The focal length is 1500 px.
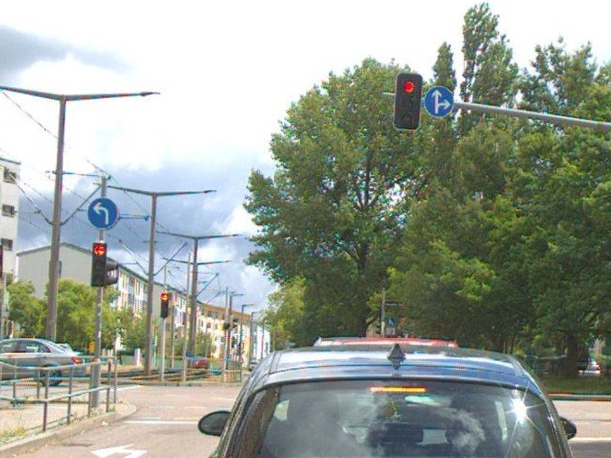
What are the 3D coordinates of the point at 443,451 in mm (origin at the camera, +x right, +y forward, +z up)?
(496, 5332, -757)

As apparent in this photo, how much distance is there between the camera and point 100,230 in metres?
29.4

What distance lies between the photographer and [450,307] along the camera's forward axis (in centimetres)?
6774

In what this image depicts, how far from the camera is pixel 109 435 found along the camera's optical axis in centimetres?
2241

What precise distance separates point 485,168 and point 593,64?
6.75m

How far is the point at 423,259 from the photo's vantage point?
72138mm

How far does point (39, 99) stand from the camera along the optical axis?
53.7 meters

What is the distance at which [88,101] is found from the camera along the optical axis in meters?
53.9

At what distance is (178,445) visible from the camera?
20532mm

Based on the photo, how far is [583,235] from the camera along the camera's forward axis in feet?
188

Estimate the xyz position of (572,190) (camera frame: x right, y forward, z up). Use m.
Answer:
(10.72, 59.90, 1.47)

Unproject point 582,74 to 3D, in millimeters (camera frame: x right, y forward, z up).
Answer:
(12827, 69214, 6811)

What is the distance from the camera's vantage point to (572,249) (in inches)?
2189

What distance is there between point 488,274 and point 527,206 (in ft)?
13.1
